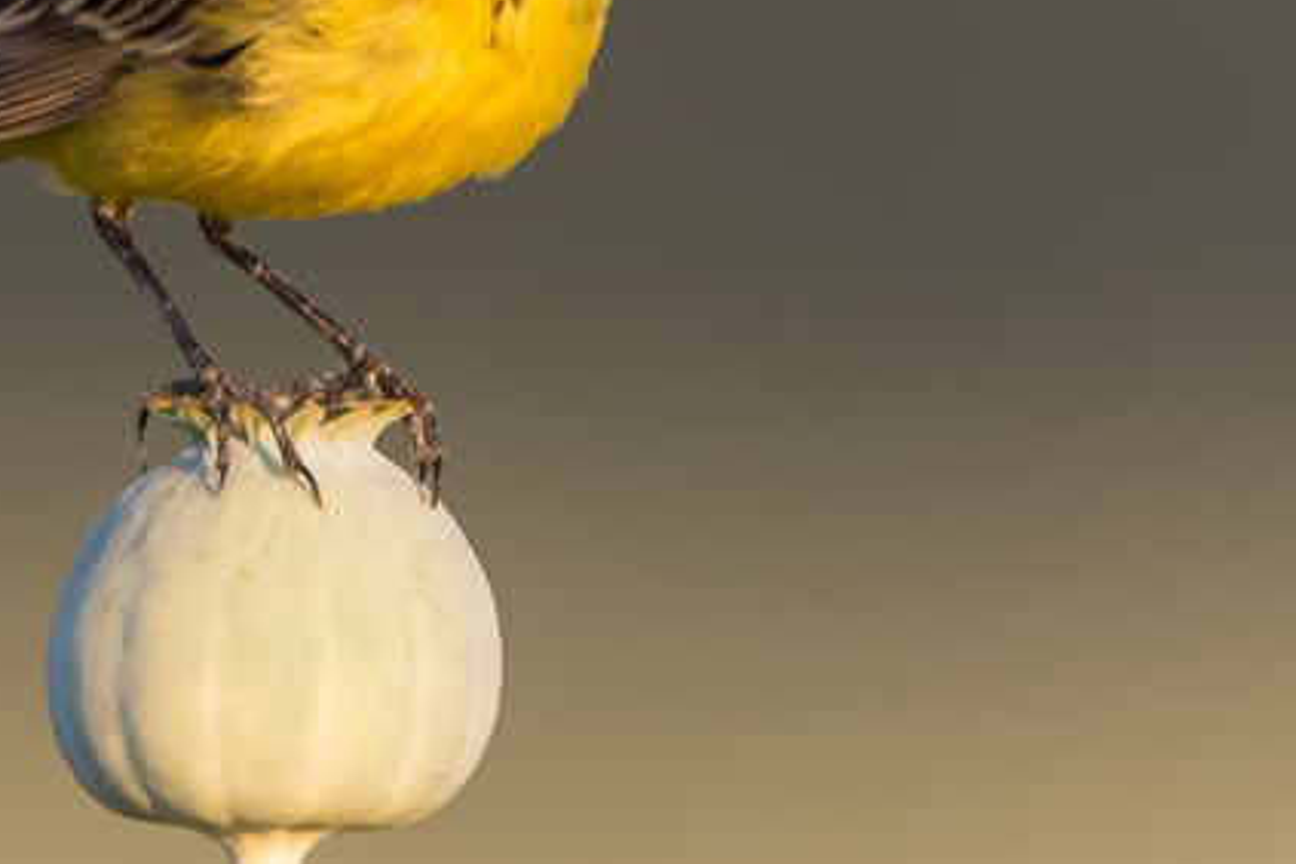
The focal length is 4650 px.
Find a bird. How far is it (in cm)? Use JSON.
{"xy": [237, 26], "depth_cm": 55.7}
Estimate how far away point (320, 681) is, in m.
0.393
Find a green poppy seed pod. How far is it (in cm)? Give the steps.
Location: (277, 651)
Endpoints: (145, 816), (409, 482)
Apparent size = √((409 - 145)² + (816 - 482)²) = 426 px
Actual size ≈ 3.6 cm
Distance = focal length × actual size / apparent size = 4650 × 3.6 / 426 = 39.3 cm
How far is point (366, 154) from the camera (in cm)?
55.7
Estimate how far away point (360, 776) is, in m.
0.393
